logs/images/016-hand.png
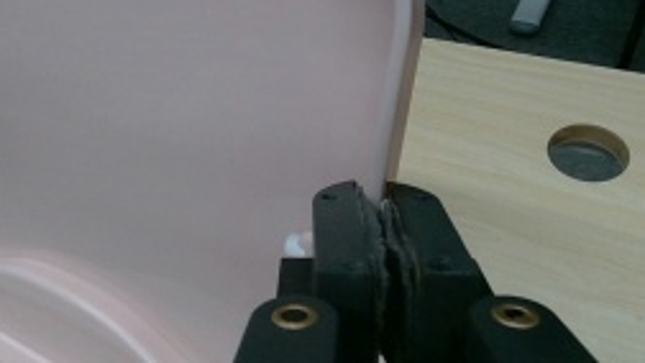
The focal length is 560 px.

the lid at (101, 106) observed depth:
7.0 inches
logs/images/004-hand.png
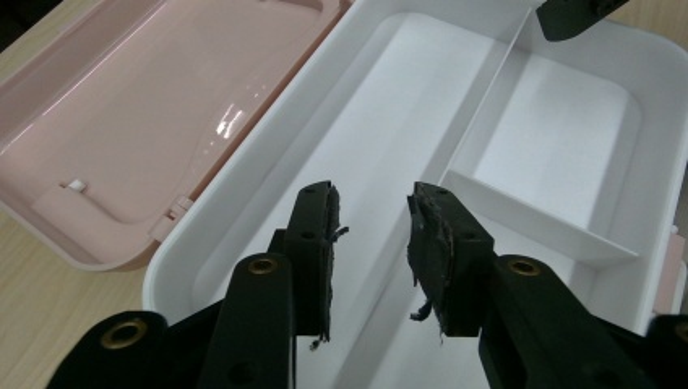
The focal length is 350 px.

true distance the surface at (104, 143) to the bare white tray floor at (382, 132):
6.2 inches
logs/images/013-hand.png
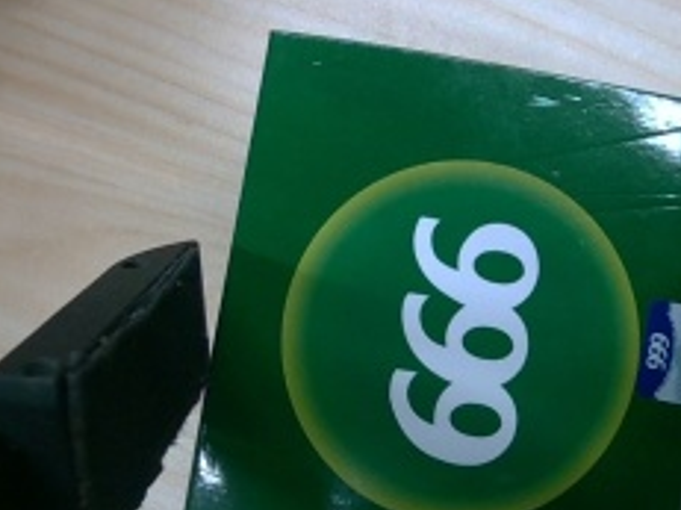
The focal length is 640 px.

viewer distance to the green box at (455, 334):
3.8 inches
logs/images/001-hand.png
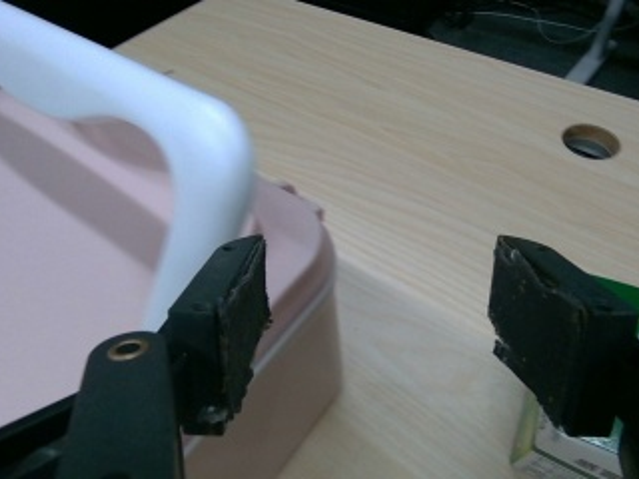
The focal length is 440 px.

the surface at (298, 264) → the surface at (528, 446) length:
6.0 inches
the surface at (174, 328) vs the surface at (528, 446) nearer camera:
the surface at (174, 328)
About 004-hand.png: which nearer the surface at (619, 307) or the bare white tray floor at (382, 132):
the surface at (619, 307)
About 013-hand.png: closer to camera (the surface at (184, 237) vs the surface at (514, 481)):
the surface at (514, 481)
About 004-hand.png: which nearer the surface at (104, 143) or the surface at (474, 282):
the surface at (474, 282)
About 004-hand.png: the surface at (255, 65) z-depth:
8.2 inches
